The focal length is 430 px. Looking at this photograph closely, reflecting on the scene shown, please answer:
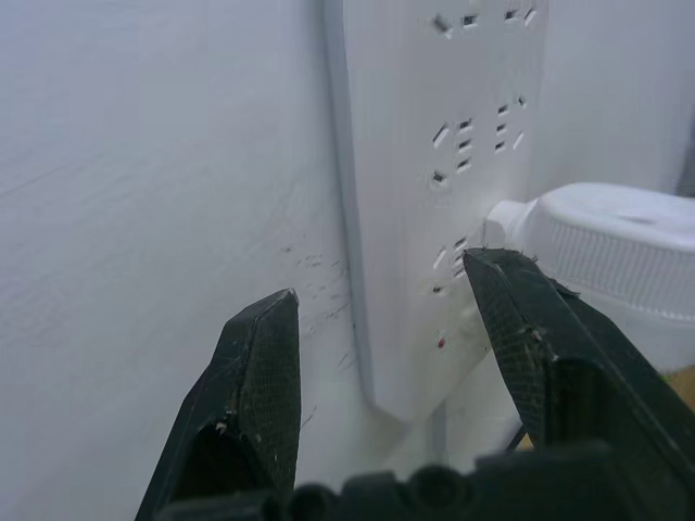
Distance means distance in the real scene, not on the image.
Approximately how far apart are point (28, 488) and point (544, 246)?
158 millimetres

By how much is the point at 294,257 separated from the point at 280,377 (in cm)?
5.8

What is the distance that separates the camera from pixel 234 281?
125 millimetres

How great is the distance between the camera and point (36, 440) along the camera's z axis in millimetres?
100

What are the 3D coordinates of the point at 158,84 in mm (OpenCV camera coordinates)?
(-42, -39, 94)

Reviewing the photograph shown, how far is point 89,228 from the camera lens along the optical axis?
0.094 m

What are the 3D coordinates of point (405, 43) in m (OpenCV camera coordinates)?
(0.014, -0.054, 0.107)

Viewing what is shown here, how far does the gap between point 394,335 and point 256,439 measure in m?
0.092

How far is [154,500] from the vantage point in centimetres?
5.7

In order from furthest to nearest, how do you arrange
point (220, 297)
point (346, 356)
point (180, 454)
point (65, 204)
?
point (346, 356)
point (220, 297)
point (65, 204)
point (180, 454)

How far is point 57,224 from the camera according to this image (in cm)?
8.9

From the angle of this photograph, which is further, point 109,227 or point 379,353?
point 379,353

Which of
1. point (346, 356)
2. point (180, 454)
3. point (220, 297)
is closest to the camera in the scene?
point (180, 454)

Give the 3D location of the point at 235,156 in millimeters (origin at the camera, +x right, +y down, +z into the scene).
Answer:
(-30, -27, 113)

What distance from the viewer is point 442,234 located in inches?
5.64

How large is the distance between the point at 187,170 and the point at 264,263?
3.7 centimetres

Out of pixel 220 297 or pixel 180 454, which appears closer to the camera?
pixel 180 454

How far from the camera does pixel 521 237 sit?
147 mm

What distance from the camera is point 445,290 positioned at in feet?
0.513

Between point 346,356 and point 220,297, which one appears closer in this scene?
point 220,297

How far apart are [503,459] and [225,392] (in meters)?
0.042

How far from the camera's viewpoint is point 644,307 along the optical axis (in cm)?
11.5

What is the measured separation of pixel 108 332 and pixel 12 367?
0.064 ft
